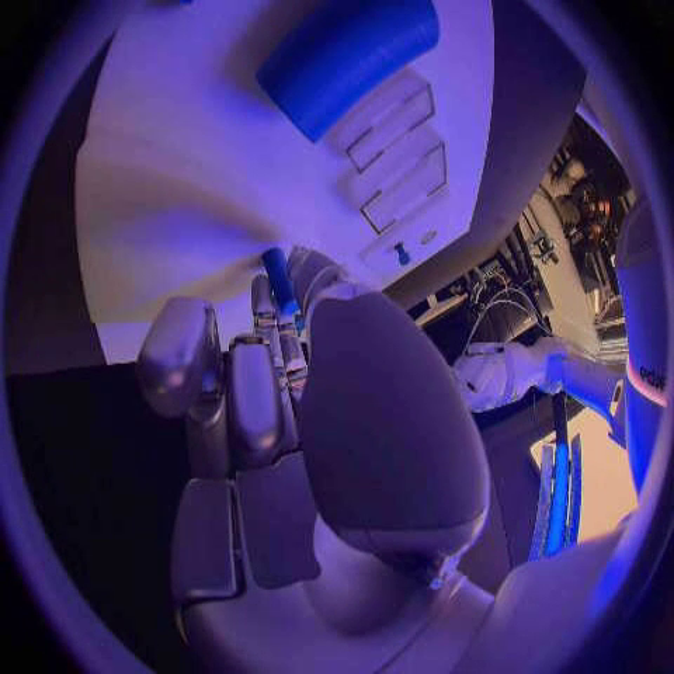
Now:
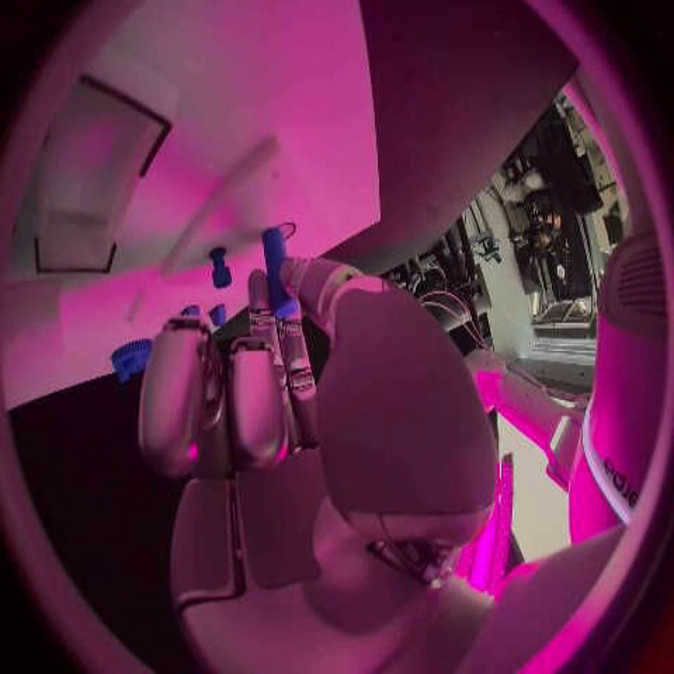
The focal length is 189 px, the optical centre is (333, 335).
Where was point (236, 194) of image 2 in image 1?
[423, 210]
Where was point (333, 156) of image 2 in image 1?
[461, 193]
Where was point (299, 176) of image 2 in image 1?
[446, 203]
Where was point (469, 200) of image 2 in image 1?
[524, 203]
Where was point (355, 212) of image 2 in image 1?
[458, 225]
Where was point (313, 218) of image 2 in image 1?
[440, 228]
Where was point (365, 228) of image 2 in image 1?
[459, 236]
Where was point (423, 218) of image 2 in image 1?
[492, 226]
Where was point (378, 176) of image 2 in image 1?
[474, 202]
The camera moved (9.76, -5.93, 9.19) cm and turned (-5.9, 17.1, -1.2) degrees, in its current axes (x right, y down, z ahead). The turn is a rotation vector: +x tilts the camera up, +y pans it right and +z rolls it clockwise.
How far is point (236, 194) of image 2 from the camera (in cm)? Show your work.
In image 1: (423, 210)
Lens distortion: too large to triangulate
Depth ≈ 8.5 cm
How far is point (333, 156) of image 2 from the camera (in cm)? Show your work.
In image 1: (461, 193)
Lens distortion: too large to triangulate
Depth ≈ 9.6 cm
